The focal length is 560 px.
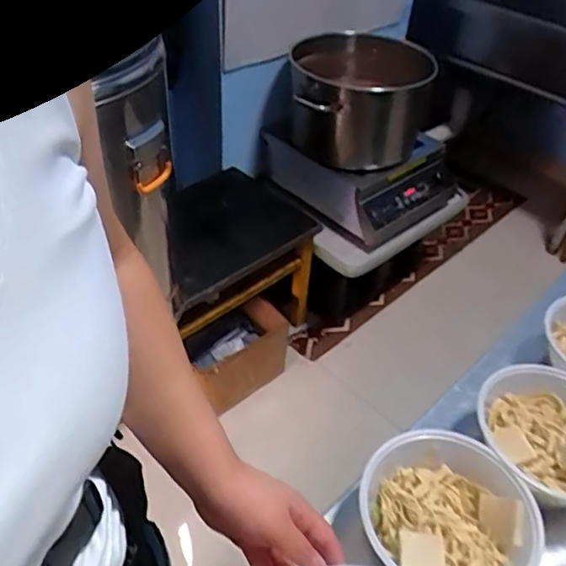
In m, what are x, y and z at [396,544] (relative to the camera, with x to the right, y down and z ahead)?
(0.109, 0.251, 0.535)

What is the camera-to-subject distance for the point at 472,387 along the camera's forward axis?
2.390 ft

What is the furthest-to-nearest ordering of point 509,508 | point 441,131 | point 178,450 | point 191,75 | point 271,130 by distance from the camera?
1. point 441,131
2. point 271,130
3. point 191,75
4. point 509,508
5. point 178,450

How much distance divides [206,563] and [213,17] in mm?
1263

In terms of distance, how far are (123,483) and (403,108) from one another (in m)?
1.32

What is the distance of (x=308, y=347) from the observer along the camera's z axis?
1.70 meters

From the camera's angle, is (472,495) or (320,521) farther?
(472,495)

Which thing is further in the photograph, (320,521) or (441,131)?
(441,131)

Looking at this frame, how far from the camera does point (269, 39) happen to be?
4.988 ft

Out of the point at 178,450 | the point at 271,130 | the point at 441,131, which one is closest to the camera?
the point at 178,450

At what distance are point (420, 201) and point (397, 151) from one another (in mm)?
155

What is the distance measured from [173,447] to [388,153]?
1217mm

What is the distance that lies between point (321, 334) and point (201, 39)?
908mm

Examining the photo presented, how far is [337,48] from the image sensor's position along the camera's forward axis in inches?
59.13

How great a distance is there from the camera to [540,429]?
0.62m

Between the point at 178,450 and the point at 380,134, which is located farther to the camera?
the point at 380,134

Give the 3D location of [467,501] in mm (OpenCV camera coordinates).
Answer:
(187, 222, 567)

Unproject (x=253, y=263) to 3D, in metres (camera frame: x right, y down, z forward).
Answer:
(-0.073, -0.050, 1.397)

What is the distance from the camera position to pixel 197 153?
152.1 centimetres

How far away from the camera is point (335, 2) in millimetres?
1509

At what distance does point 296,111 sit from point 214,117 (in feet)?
0.74

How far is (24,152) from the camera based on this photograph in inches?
9.22

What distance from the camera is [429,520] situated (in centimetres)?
54.0
